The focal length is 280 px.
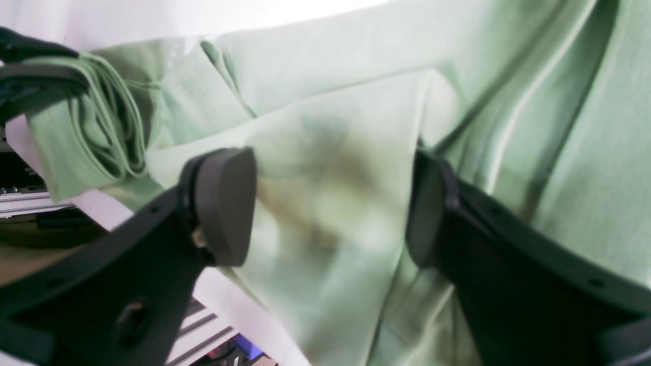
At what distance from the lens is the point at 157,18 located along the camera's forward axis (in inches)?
9.53

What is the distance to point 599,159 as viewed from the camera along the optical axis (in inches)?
3.30

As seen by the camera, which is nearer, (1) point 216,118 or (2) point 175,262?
(2) point 175,262

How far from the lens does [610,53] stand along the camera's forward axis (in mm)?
81

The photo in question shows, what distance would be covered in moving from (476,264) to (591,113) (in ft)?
0.20

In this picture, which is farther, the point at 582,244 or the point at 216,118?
the point at 216,118

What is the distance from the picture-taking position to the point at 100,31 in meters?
0.30

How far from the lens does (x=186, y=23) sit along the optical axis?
8.65 inches

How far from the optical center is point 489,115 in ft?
0.32

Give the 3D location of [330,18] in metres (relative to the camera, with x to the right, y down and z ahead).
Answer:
(0.002, -0.078, 0.132)

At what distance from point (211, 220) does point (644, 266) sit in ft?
0.41

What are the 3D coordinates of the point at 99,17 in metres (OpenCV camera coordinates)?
(-0.246, -0.181, 0.298)

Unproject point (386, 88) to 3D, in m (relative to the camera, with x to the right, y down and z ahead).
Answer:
(0.023, -0.037, 0.109)

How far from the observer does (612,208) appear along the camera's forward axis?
0.271 feet

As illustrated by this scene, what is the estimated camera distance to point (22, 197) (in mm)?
719

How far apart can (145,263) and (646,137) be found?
0.14m

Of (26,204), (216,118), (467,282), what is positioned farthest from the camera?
(26,204)

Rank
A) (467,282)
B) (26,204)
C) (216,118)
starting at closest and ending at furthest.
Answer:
(467,282), (216,118), (26,204)

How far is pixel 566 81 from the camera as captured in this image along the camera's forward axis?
8.7cm

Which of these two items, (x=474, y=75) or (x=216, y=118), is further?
(x=216, y=118)

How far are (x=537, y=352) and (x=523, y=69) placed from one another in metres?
0.08

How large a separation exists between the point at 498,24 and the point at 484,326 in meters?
0.10

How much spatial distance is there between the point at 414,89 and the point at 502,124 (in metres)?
0.03
